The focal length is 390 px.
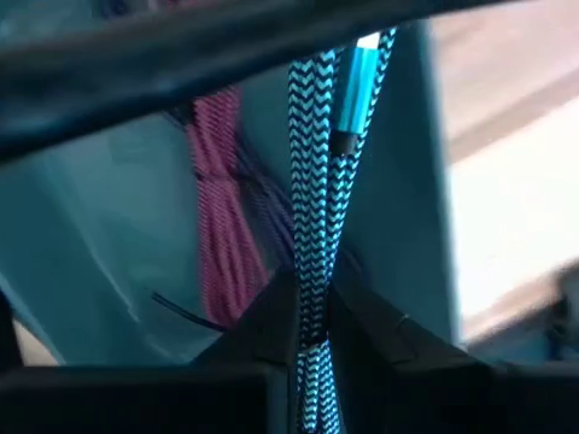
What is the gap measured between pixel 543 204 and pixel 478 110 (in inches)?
3.16

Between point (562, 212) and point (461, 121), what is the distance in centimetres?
10.0

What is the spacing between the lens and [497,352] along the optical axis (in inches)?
11.14

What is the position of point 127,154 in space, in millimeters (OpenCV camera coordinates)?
(-73, -28, 173)

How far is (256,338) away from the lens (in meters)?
0.066

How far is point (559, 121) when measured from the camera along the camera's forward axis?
0.692 feet

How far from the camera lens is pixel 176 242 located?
7.68 inches

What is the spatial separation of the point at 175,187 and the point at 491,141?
6.42 inches

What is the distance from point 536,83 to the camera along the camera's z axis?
0.199 metres

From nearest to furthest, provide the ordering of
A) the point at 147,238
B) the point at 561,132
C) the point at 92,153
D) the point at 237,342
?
the point at 237,342, the point at 92,153, the point at 147,238, the point at 561,132

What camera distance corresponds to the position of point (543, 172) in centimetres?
22.4

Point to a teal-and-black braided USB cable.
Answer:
(314,169)

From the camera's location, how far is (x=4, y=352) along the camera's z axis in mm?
138

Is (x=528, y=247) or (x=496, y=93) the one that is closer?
(x=496, y=93)

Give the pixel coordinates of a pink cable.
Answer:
(221, 217)

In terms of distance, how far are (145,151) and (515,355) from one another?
28.9cm

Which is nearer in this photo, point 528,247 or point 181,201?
point 181,201

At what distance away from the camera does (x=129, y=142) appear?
171mm

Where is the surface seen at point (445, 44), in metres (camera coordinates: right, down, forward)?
(0.071, -0.079, 0.179)
